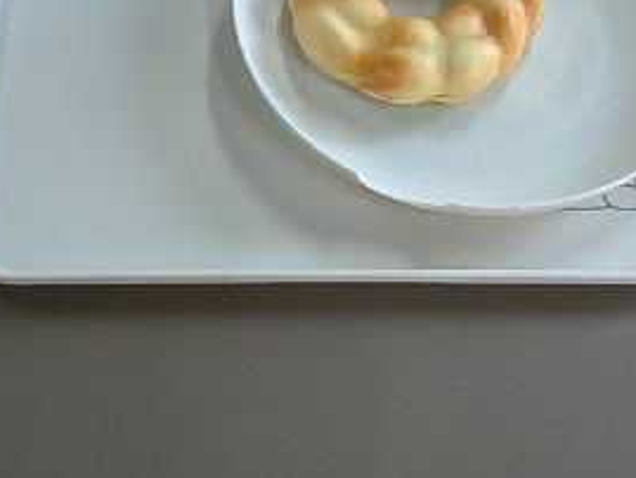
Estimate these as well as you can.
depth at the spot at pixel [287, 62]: 45.6 centimetres
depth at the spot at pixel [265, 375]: 39.7 centimetres
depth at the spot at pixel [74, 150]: 44.1 centimetres
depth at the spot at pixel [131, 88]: 45.5 centimetres
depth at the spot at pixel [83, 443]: 38.4 centimetres
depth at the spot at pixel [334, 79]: 45.2 centimetres
